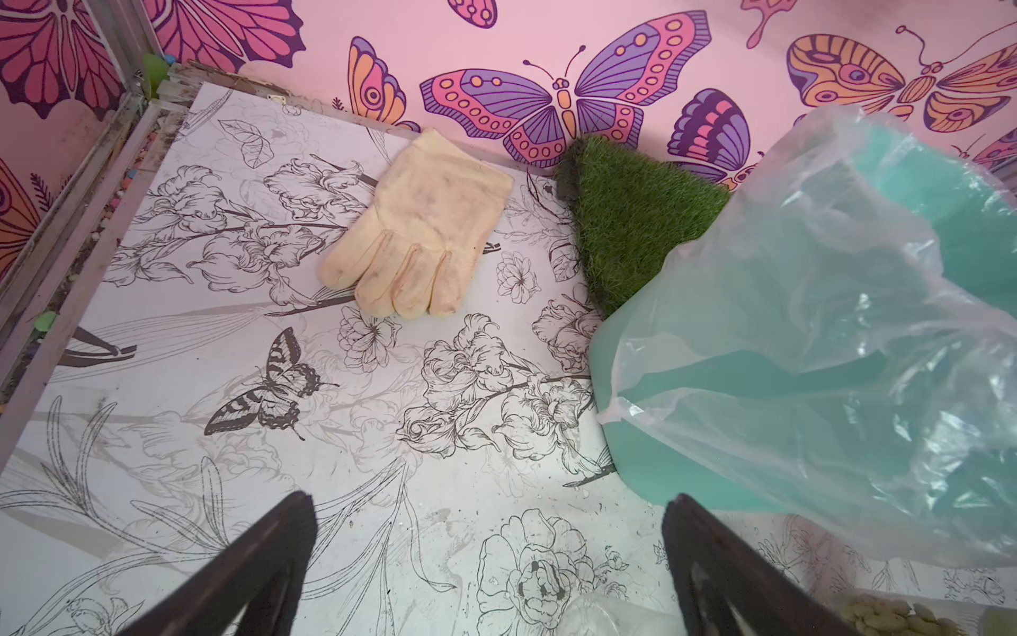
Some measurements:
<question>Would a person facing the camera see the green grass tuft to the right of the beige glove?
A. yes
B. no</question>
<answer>B. no</answer>
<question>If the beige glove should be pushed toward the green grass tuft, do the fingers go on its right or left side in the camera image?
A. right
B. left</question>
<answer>B. left</answer>
